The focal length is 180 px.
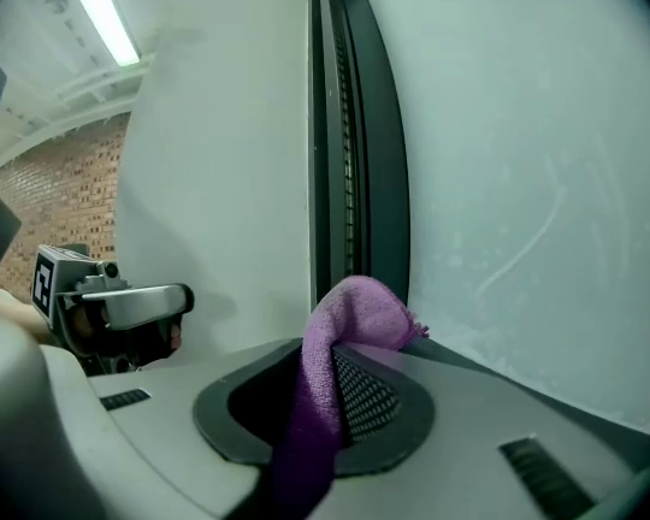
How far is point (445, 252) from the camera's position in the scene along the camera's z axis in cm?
15.5

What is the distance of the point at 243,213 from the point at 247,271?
0.263ft

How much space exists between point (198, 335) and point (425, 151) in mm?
381

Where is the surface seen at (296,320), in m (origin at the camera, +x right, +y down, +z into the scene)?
(-0.042, 0.092, 0.265)

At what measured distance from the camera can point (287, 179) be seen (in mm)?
240

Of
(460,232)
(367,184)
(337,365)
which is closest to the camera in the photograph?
(337,365)

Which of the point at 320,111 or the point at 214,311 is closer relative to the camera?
the point at 320,111

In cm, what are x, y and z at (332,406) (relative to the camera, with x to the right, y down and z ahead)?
(0.4, 8.4, 8.9)

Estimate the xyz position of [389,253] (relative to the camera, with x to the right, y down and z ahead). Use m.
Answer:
(0.069, -0.007, 0.188)

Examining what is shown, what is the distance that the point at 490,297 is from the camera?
0.378 ft

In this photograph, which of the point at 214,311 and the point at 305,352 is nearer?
the point at 305,352

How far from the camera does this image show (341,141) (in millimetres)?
158

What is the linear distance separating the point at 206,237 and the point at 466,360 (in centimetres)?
33.0

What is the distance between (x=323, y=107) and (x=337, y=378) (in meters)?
0.298

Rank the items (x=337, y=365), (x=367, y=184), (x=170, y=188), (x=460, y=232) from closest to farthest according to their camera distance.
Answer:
(x=337, y=365), (x=460, y=232), (x=367, y=184), (x=170, y=188)

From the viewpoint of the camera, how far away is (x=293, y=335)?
266mm

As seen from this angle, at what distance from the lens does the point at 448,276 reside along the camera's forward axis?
0.153m

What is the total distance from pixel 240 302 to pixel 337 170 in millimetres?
215

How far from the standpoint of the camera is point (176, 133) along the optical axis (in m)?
0.193

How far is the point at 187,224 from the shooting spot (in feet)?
0.705

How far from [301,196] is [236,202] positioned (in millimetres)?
91

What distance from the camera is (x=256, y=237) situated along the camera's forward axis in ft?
0.787

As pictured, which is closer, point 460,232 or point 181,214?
point 460,232
